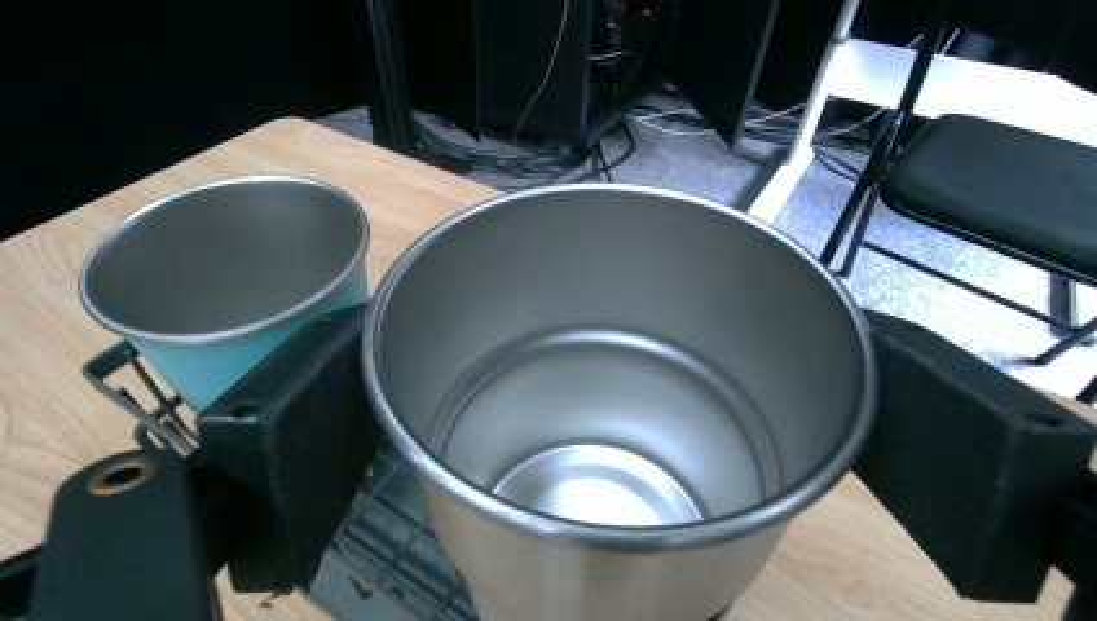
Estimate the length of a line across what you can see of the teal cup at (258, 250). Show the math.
Real size: about 8.3 cm
Edges: (127, 338), (342, 194)
Size in pixels = sqrt((342 - 127)^2 + (338 - 194)^2) = 259 px
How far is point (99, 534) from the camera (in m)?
0.05
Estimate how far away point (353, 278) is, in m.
0.18
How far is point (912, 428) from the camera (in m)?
0.07
